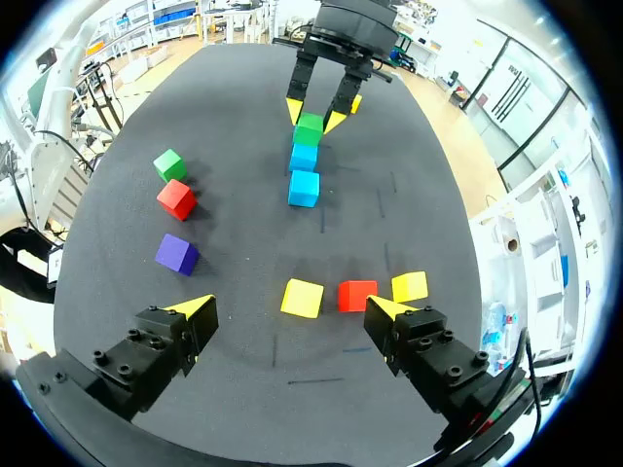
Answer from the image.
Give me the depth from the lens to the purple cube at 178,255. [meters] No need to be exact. 0.17
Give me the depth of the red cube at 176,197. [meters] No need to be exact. 0.19
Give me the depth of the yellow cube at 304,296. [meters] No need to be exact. 0.17
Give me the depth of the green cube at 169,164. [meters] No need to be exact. 0.20
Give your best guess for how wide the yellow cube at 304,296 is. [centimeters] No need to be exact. 3
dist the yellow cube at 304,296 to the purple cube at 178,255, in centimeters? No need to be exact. 12
